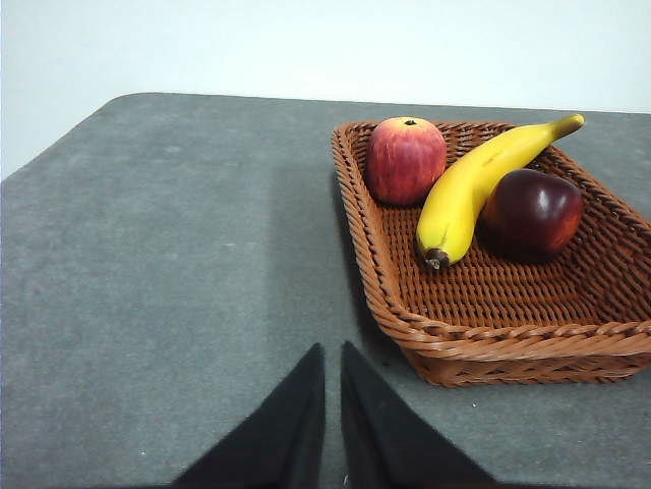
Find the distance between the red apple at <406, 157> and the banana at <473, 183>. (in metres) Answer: 0.057 metres or so.
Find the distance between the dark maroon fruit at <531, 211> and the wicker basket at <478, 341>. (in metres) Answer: 0.144 metres or so.
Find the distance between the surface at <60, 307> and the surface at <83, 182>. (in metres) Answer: 0.188 metres or so.
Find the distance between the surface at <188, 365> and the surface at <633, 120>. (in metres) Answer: 0.732 metres or so.
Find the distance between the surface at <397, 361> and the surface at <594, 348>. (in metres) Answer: 0.104 metres or so.
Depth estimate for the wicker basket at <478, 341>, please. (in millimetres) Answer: Close to 212 millimetres.
